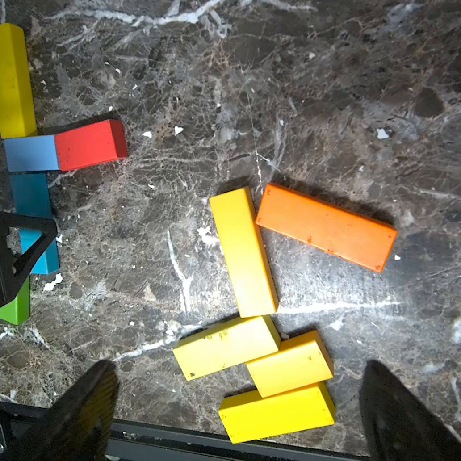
lateral move to align with the orange block at (342, 232): 6.9 cm right
axial distance tip to the short yellow block at (256, 417): 7.8 cm
TCP move to the long blue block at (29, 152) (L/R, U/D, F/B): 18.4 cm left, 0.3 cm up, 19.0 cm forward
approach-axis distance from the gripper tips to the orange block at (342, 232): 10.6 cm
the short yellow block at (256, 417) above/below tool axis (wrist cam): 16.2 cm down
required lateral move for the short yellow block at (256, 417): Right
the long yellow block at (232, 207) sideways correction: 0.4 cm left
forward gap from the jaw tips along the gripper's axis to the long yellow block at (232, 207): 13.0 cm
